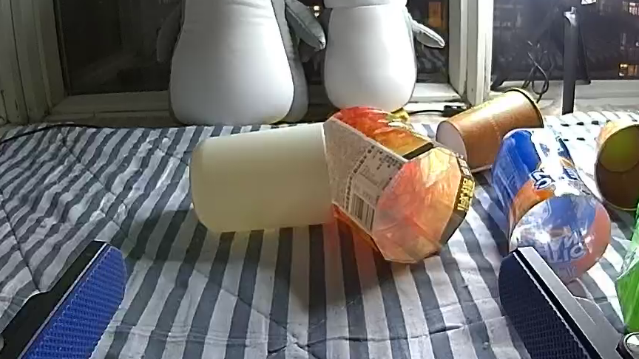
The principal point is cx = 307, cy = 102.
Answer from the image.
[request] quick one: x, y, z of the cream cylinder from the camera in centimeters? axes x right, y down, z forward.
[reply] [-3.9, 4.6, 30.1]
